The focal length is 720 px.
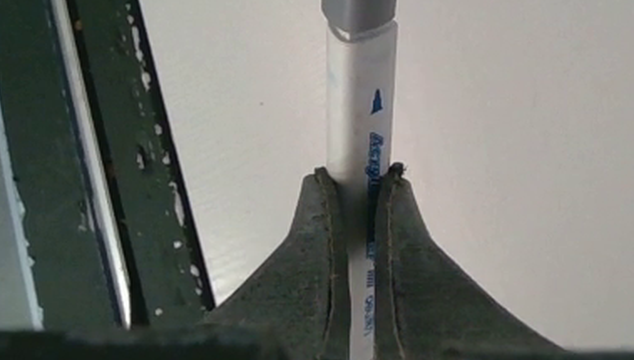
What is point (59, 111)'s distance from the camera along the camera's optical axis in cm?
44.6

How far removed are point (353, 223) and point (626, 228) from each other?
0.686 ft

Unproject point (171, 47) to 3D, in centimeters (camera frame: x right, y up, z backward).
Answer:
(-8.1, 7.5, -40.8)

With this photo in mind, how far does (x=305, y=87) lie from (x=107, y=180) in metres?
0.142

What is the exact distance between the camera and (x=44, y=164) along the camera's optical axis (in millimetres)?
452

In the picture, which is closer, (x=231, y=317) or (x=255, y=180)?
(x=231, y=317)

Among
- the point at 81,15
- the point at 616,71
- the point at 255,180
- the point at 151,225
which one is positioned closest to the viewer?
the point at 616,71

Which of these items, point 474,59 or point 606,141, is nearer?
point 606,141

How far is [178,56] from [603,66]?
9.03 inches

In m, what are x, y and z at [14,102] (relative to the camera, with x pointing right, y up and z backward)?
(-0.190, 0.050, -0.467)

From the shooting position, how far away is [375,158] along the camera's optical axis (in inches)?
5.22

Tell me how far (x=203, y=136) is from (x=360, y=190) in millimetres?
273

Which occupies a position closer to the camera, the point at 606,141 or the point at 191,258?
the point at 606,141

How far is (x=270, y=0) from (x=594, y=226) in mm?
197

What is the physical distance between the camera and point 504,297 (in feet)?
1.025

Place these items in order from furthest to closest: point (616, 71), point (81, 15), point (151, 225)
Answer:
point (81, 15), point (151, 225), point (616, 71)

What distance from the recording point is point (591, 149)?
0.293 metres

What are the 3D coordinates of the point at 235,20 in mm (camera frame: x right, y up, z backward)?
(-44, 86, -386)

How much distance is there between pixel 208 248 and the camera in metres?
0.394

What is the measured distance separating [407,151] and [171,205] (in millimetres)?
143

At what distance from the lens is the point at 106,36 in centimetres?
43.2

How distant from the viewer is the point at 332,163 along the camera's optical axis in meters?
0.134

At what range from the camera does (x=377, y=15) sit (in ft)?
0.384
